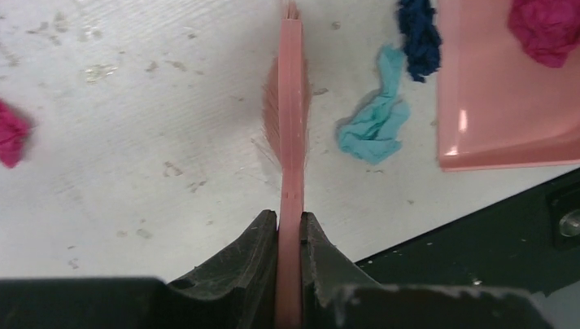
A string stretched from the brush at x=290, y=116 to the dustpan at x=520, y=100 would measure twenty-one centimetres.
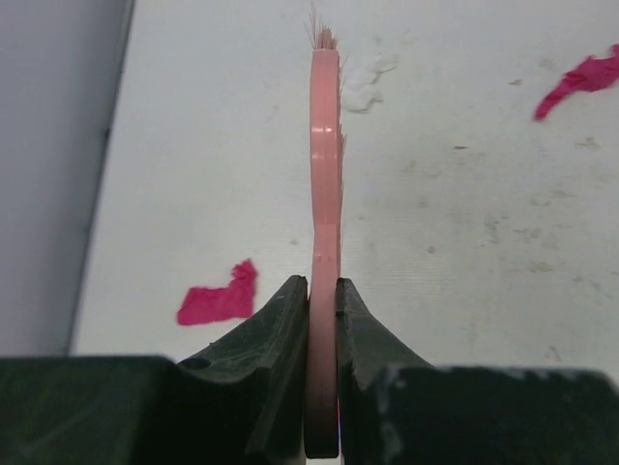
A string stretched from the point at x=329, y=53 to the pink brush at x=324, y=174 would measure five centimetres.
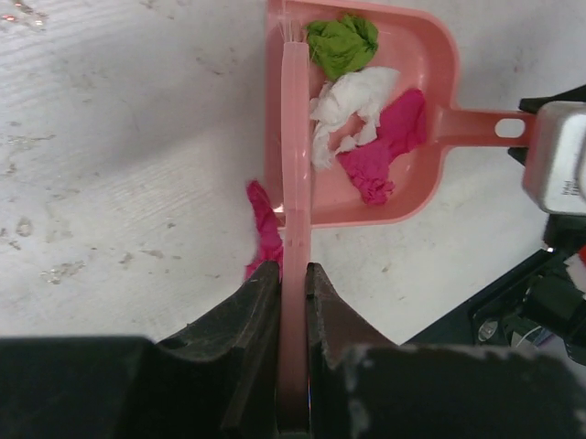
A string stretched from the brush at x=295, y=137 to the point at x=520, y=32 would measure twenty-nine centimetres.
